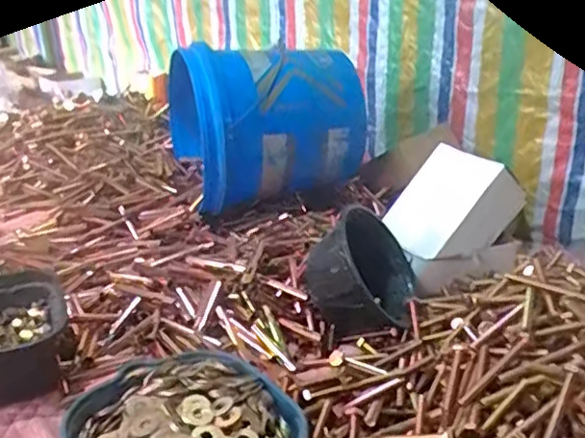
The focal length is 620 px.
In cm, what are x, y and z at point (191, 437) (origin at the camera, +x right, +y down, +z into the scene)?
(-8.3, 18.0, 50.8)

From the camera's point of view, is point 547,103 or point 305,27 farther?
point 305,27

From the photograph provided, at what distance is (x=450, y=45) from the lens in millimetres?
1083

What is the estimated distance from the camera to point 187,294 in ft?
2.672

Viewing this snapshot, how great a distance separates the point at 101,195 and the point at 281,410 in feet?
1.942

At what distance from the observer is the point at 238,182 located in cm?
96.4

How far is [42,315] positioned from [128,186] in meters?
0.385

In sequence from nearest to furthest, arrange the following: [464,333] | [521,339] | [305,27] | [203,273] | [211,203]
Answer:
[521,339] < [464,333] < [203,273] < [211,203] < [305,27]

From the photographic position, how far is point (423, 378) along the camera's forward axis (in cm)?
67.0

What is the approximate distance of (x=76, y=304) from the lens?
0.777 metres

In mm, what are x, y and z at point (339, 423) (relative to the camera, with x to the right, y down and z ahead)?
(44, 194, 585)

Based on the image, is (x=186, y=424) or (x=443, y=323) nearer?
(x=186, y=424)

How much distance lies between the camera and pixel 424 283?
83.3cm

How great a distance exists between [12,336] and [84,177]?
0.454m

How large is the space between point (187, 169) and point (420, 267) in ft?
1.569

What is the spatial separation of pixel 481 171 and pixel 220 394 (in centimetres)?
48.6

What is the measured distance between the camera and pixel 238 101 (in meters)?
0.900

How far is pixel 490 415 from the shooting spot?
1.820 feet

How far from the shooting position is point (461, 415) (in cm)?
55.9

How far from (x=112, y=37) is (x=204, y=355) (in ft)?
6.345

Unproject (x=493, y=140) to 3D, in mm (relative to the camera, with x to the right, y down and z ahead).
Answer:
(349, -136, 1073)

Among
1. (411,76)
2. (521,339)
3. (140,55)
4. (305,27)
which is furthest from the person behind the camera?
(140,55)

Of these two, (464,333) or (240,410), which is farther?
(464,333)
